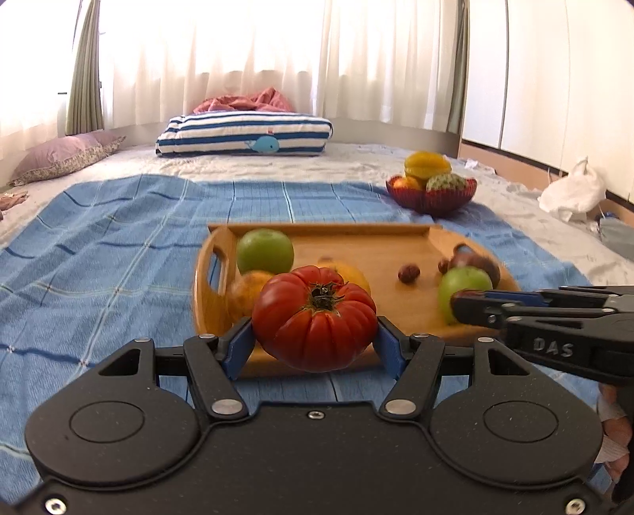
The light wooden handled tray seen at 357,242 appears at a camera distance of 43 cm.
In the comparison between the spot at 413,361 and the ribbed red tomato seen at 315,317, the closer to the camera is the spot at 413,361.
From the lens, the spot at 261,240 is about 29 cm away.
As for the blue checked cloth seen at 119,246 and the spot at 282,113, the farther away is the spot at 282,113.
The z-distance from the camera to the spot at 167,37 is 117 cm.
